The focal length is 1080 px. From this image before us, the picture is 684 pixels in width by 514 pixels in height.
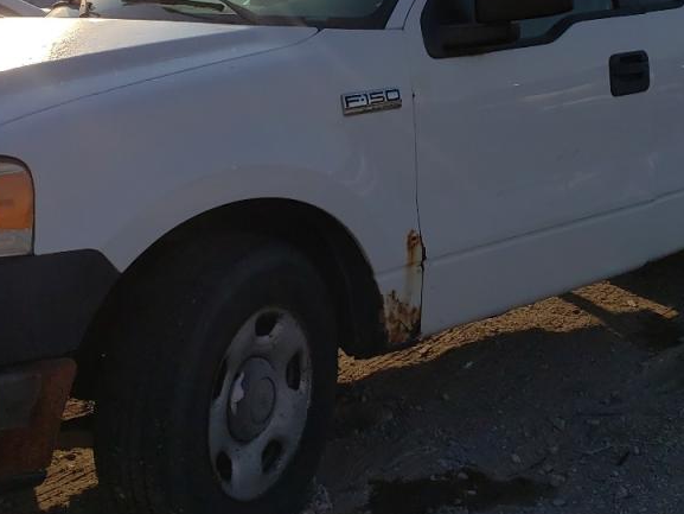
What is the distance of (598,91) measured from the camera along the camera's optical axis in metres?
3.76

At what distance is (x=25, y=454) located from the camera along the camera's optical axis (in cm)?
260

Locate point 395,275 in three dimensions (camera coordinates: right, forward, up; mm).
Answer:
(161, 3284, -54)

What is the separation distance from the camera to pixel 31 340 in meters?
2.50

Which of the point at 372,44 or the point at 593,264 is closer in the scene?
the point at 372,44

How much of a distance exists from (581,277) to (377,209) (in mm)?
1112

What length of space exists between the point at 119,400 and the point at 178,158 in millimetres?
619

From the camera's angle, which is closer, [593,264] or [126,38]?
[126,38]

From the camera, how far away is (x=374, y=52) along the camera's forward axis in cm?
314

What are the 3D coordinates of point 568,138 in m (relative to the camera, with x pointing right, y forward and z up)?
(0.78, 3.70, 0.41)

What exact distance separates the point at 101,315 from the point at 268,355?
1.66ft

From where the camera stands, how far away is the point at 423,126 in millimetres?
3256

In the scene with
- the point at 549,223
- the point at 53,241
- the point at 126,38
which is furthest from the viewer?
the point at 549,223

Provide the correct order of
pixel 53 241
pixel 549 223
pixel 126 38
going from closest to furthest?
pixel 53 241
pixel 126 38
pixel 549 223

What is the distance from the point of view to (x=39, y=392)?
2540 mm

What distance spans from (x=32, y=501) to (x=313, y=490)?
89 cm

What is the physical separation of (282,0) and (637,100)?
1389 mm

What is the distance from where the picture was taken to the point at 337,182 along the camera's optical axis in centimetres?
303

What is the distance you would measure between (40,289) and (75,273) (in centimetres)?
9

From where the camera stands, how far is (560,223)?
148 inches

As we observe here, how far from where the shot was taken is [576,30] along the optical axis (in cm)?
373

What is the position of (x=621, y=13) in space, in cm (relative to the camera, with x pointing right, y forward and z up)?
(104, 395, 90)
